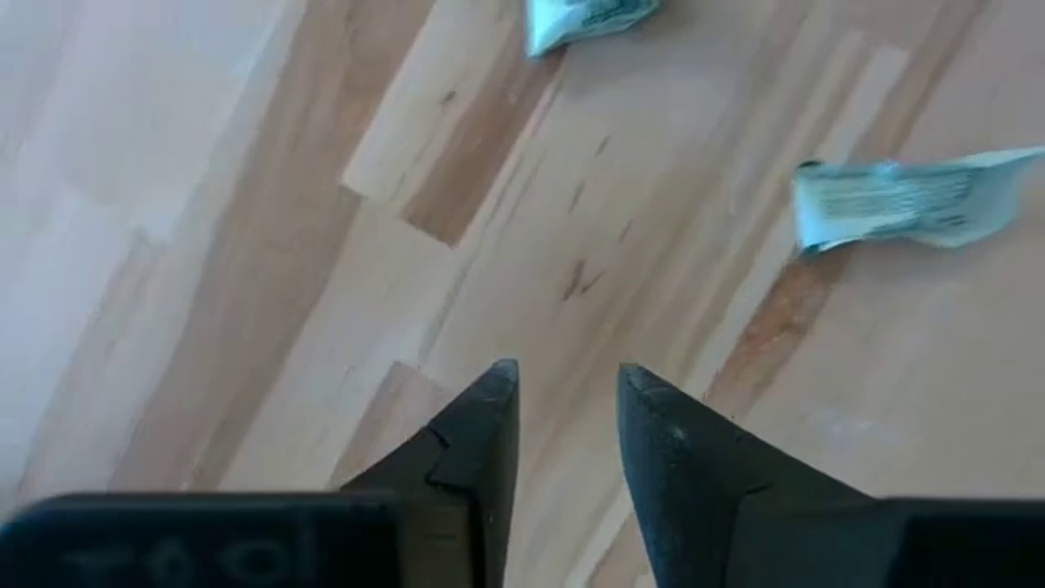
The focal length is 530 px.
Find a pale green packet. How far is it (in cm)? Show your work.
Position in the image: (944, 203)
Endpoints: (918, 166), (924, 242)
Apparent size = sqrt((924 - 918)^2 + (242 - 166)^2) = 76 px
Physical size ≈ 2.1 cm
Depth = focal length * physical size / apparent size = 530 * 2.1 / 76 = 14.6 cm
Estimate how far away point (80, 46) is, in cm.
17.8
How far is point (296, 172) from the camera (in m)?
0.17
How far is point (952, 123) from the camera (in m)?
0.15
